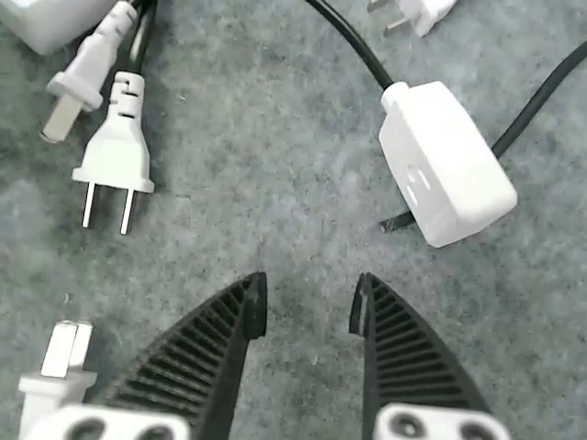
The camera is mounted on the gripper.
The actual distance between pixel (199, 324) and pixel (207, 204) is close to 0.05 metres.
A straight line from pixel (405, 308) to pixel (499, 291) would be 0.06 metres long.
distance from pixel (492, 203) to pixel (453, 63) is roughly 0.07 metres
